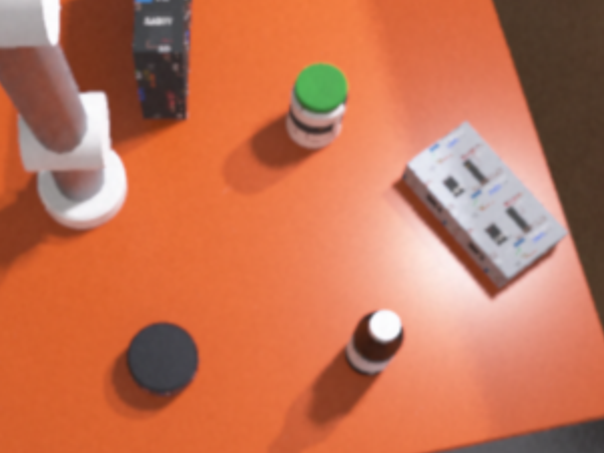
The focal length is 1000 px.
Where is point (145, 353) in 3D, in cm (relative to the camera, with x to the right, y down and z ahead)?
(-18.0, 14.7, 113.9)

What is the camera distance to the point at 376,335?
107.0cm

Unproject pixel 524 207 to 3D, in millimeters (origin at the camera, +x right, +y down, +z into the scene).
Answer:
(261, -21, 1235)

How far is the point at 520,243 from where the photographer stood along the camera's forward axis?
1.22 metres

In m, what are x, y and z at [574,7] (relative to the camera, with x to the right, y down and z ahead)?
(0.435, -0.351, 1.726)

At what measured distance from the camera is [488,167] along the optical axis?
1250 mm

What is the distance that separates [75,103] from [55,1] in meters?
0.22

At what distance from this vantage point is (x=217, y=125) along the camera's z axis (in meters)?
1.29

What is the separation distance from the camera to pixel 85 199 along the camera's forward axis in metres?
1.20

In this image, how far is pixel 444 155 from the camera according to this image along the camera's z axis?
1.25 m

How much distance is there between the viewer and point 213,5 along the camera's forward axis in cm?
134.9

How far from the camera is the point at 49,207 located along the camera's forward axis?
119.7 cm

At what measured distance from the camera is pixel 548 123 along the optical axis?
190.3 cm
